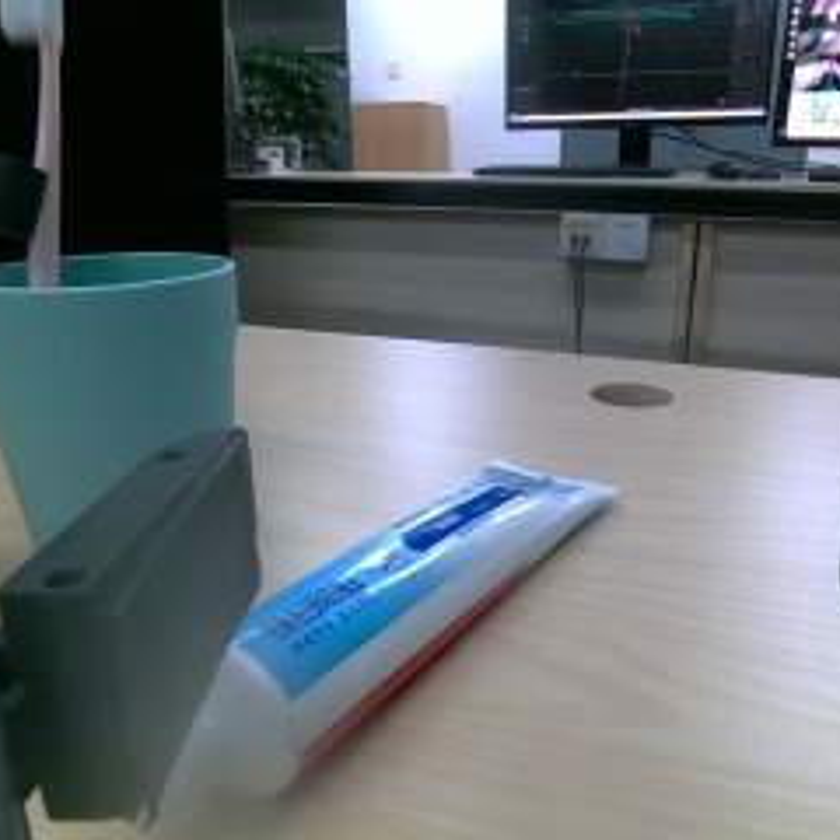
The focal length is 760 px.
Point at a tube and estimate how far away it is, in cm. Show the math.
Location: (355, 624)
Endpoints: (319, 570), (412, 674)
Span in pixels = sqrt((412 - 319)^2 + (674 - 570)^2) = 140 px
Actual span: about 3.6 cm
Distance from the camera = focal length * actual span / span in pixels = 760 * 3.6 / 140 = 19.5 cm
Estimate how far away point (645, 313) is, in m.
1.507
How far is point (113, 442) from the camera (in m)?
0.234
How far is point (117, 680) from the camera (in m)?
0.064
